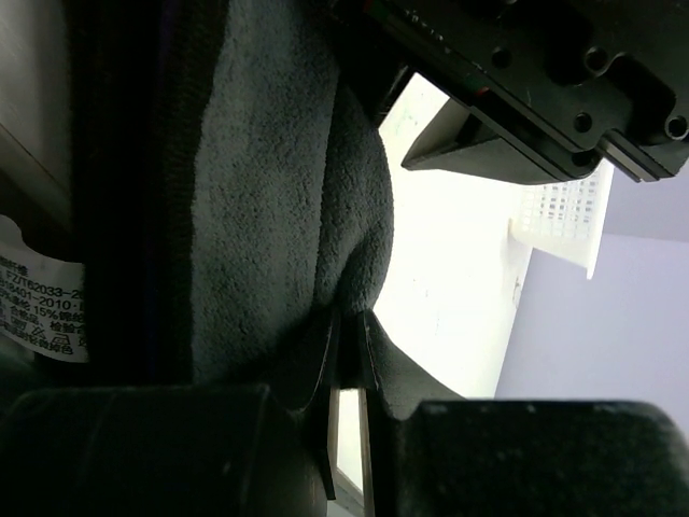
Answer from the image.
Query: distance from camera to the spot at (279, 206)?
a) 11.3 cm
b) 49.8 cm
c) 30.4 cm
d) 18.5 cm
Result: a
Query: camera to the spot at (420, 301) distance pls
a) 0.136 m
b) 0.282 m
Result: b
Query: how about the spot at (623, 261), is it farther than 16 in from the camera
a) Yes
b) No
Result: a
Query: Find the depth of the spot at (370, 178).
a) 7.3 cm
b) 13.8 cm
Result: b
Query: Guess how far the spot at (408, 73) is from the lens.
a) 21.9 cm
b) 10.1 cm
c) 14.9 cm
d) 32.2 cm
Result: b
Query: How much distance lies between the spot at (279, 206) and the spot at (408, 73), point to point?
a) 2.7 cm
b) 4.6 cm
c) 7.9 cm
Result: b
